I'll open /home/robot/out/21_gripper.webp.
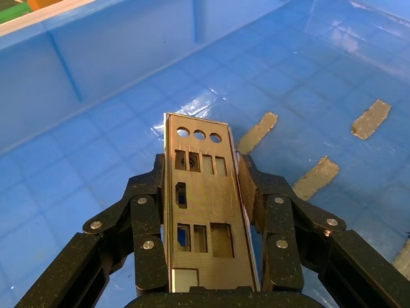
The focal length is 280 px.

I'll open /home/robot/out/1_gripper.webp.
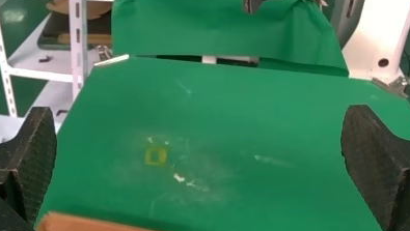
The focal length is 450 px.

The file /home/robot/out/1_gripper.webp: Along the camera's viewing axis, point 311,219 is 24.7 inches out.
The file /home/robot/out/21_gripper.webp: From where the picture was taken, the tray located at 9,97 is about 8.4 inches away.
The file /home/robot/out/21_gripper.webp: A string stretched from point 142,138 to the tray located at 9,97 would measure 4.4 inches.
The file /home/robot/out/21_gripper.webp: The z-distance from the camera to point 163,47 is 11.2 inches.
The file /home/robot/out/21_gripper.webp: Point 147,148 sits 9.4 inches from the camera.
